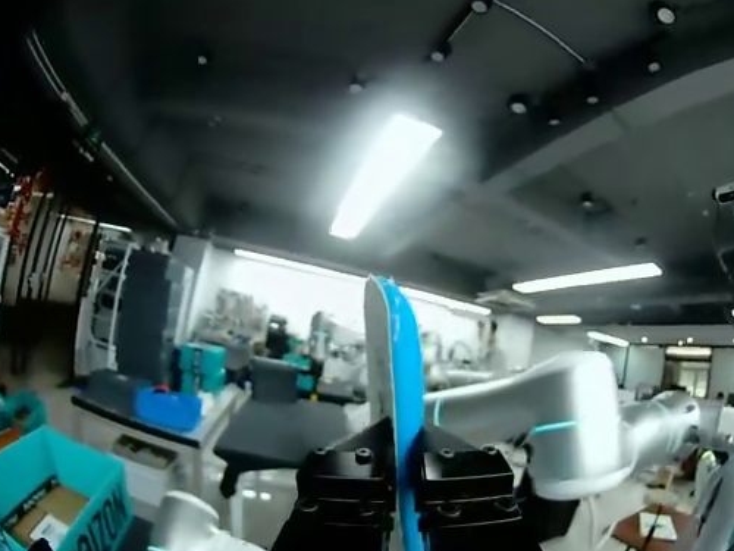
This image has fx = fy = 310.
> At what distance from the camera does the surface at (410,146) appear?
The depth is 6.8ft.
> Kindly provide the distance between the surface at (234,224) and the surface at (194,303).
About 5.0ft, straight-line.
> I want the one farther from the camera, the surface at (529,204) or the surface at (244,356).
The surface at (244,356) sits farther back.
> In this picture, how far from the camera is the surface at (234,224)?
Approximately 16.5ft.
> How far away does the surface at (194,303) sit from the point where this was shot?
Close to 15.8ft.
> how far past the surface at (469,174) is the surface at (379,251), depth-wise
It's 6.9ft deeper.
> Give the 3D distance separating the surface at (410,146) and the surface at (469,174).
Approximately 3.3ft.
